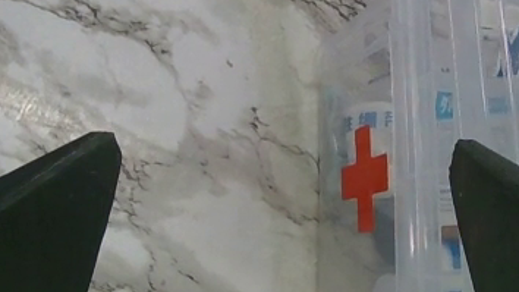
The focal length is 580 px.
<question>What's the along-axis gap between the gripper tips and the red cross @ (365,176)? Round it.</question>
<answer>Still 8 centimeters.</answer>
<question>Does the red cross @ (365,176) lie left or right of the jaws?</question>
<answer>The answer is right.</answer>
